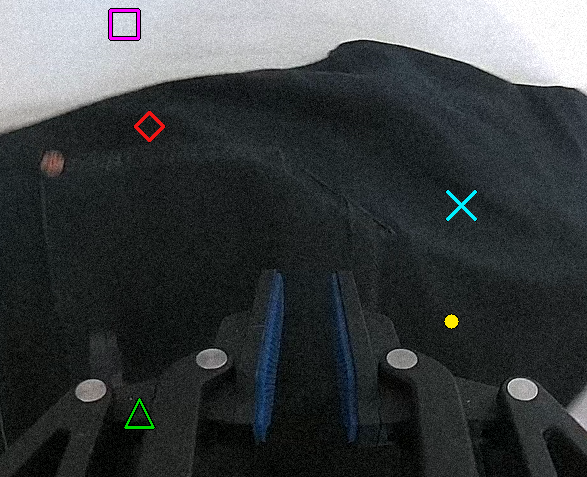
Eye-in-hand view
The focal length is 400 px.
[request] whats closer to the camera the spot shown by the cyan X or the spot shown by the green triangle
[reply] The spot shown by the green triangle.
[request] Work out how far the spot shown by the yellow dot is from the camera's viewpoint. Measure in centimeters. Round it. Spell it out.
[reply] Eighteen centimetres.
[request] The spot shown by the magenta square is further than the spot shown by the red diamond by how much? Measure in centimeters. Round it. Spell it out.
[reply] Eight centimetres.
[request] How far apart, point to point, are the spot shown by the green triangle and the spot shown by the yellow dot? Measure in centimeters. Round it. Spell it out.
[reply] Fifteen centimetres.
